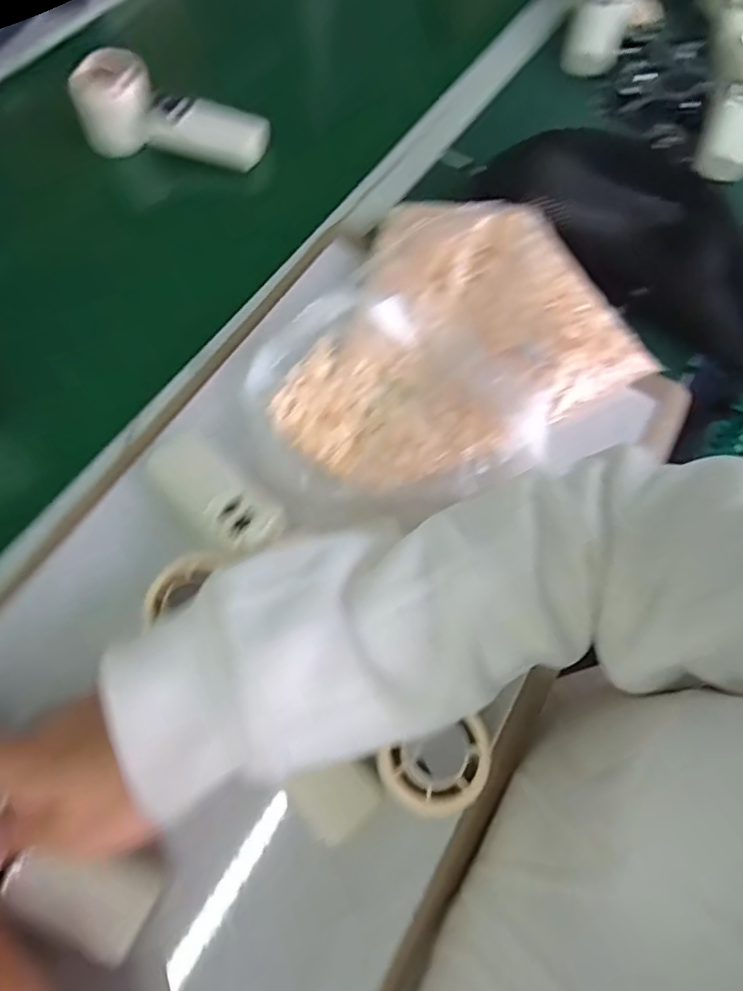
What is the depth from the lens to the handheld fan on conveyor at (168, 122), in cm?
51.6
